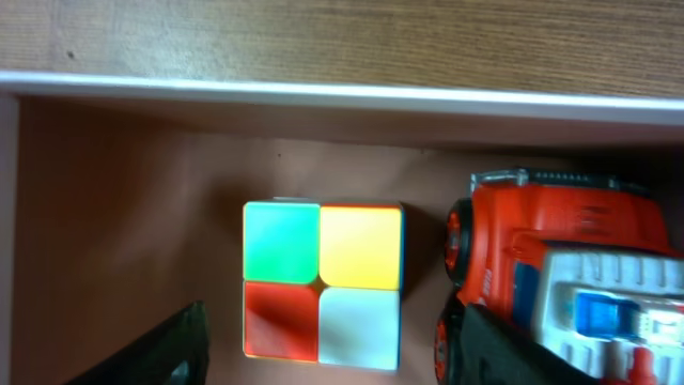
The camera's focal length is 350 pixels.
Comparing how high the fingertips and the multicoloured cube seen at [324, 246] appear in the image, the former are lower.
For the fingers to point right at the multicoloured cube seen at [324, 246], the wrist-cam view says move up.
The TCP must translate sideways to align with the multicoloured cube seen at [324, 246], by 4 millimetres to the left.
